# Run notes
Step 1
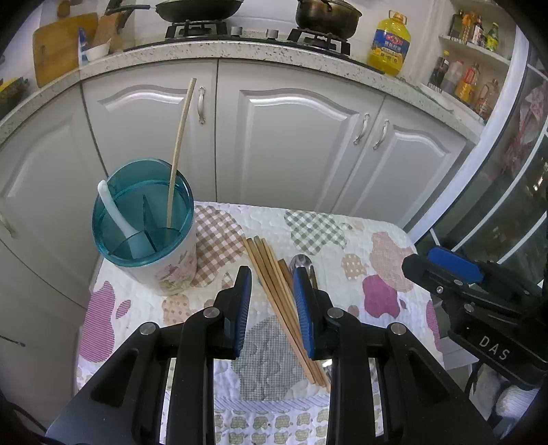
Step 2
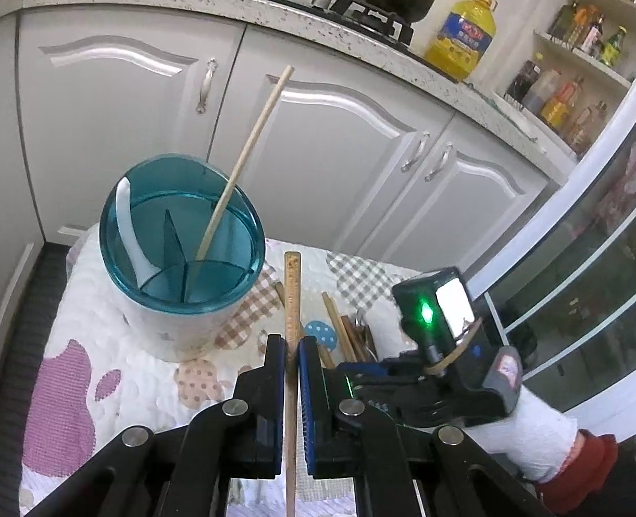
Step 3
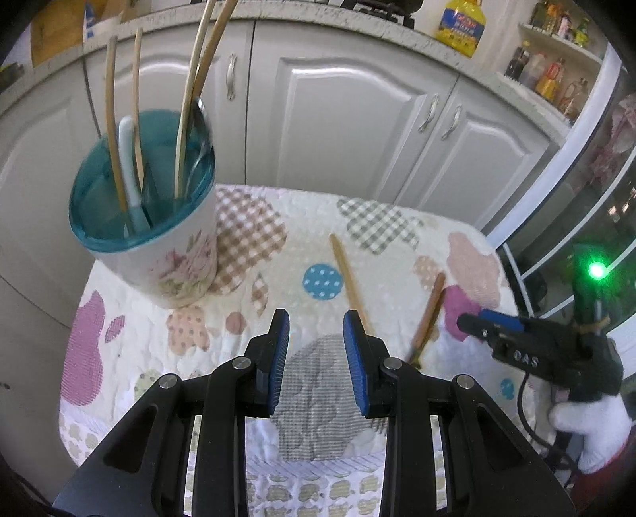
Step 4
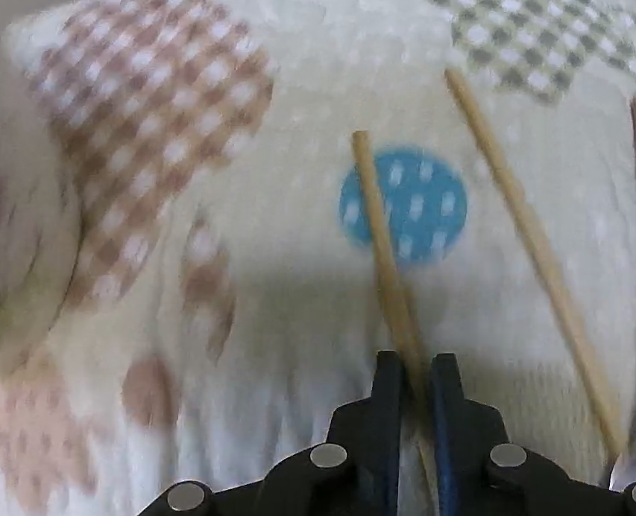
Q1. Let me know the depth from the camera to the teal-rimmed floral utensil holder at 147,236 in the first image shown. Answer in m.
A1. 0.201m

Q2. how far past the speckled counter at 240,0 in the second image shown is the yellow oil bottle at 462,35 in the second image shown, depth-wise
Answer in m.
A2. 0.418m

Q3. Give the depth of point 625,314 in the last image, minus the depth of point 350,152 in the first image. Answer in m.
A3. -0.469m

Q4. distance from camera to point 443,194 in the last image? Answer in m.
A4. 0.143m

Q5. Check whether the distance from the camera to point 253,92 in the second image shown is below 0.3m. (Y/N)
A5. N

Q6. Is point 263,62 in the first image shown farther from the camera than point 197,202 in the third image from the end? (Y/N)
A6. Y

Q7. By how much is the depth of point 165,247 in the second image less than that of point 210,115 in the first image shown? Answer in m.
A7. 0.264m

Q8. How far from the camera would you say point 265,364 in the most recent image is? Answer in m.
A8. 0.127m

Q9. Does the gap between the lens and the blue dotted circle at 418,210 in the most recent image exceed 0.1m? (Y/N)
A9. Y

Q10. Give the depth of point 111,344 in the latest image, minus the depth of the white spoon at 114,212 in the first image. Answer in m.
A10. -0.064m

